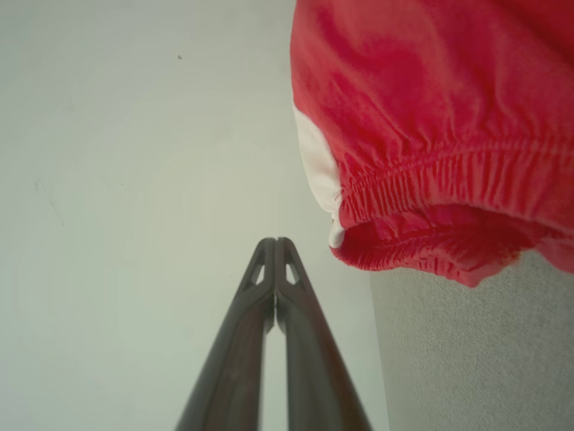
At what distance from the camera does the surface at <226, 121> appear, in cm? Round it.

47 cm

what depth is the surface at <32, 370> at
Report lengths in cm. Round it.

60 cm

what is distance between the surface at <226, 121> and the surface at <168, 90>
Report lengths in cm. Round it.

10 cm

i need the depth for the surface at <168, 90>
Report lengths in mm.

447 mm

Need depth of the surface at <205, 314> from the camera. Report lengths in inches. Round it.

24 in

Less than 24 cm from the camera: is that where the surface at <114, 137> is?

no

